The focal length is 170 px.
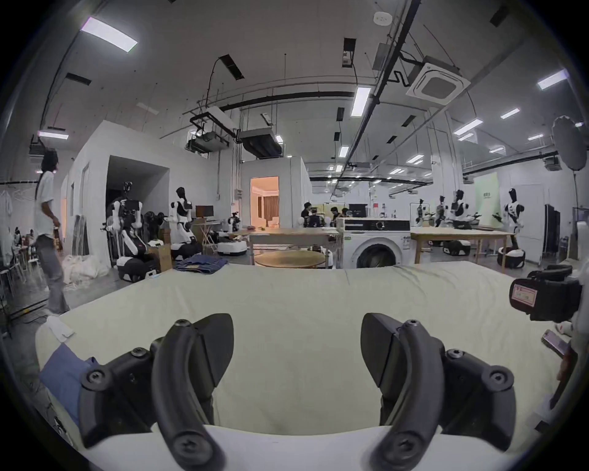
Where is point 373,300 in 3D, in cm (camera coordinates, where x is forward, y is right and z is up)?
(55.3, 28.0, -22.7)

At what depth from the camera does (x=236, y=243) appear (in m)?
3.78

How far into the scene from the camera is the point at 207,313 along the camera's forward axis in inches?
18.10

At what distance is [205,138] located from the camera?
4.49 m

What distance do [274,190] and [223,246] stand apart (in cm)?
389.5

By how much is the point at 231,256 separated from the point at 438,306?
3805 millimetres

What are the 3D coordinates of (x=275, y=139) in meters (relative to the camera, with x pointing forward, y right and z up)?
(5.188, -0.650, 3.205)

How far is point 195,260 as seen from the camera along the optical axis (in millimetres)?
934

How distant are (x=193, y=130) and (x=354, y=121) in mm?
6676

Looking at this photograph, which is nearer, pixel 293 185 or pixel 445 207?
pixel 445 207

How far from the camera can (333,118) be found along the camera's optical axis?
21.098 ft

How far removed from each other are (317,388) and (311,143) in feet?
31.34

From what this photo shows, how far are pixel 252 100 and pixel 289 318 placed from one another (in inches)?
178.01

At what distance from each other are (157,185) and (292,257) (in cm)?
474.8

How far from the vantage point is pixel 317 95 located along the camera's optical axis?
306.5cm

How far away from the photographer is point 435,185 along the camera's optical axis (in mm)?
5042

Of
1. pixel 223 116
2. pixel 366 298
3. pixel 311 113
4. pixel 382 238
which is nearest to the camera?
pixel 366 298

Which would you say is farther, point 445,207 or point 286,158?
point 286,158

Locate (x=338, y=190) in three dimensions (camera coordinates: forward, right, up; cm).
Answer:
(790.7, 208.1, 214.7)

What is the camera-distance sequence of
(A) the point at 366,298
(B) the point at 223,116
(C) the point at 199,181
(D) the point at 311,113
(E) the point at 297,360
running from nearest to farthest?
1. (E) the point at 297,360
2. (A) the point at 366,298
3. (B) the point at 223,116
4. (C) the point at 199,181
5. (D) the point at 311,113

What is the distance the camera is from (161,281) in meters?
0.66

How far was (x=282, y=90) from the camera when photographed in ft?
13.99

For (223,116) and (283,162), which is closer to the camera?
(223,116)
